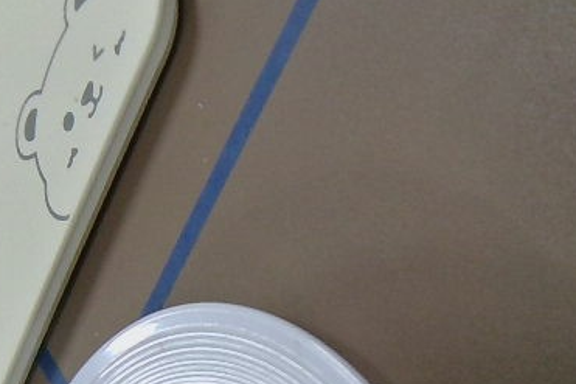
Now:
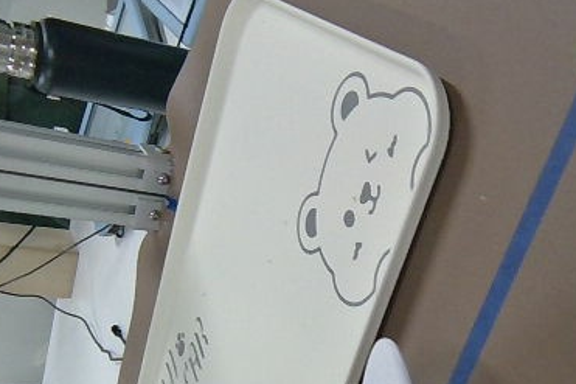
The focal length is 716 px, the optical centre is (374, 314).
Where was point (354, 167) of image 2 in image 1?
[80, 64]
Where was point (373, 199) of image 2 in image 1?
[94, 101]
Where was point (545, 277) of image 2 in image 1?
[248, 194]
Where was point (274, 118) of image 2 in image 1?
[7, 5]
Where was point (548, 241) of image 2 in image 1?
[255, 155]
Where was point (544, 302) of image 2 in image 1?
[243, 221]
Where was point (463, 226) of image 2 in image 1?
[178, 135]
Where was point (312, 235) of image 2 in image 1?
[30, 139]
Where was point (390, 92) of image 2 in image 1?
out of view
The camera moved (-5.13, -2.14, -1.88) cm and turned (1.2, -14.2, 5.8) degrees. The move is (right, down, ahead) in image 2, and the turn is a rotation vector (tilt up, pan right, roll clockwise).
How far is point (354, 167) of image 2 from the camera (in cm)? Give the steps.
Match in image 1: (80, 64)
Lens distortion: small
Corrected for the turn = (80, 64) rotated by (-1.2, 14.2, -5.8) degrees = (252, 117)
Disparity in x = 252 - 354 = -102 px
Pixels from centre = 252 - 374 = -122 px
Depth = (focal length × move right - pixels from centre × move ahead) / disparity = (716 × (-5.13) - (-122) × (-1.88)) / (-102) = (-3673.08 - 229.36) / (-102) = -3902.44 / (-102) = 38.3 cm
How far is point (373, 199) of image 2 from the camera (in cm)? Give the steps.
Match in image 1: (94, 101)
Lens distortion: small
Corrected for the turn = (94, 101) rotated by (-1.2, 14.2, -5.8) degrees = (267, 149)
Disparity in x = 267 - 373 = -106 px
Pixels from centre = 267 - 374 = -107 px
Depth = (focal length × move right - pixels from centre × move ahead) / disparity = (716 × (-5.13) - (-107) × (-1.88)) / (-106) = (-3673.08 - 201.16) / (-106) = -3874.24 / (-106) = 36.5 cm
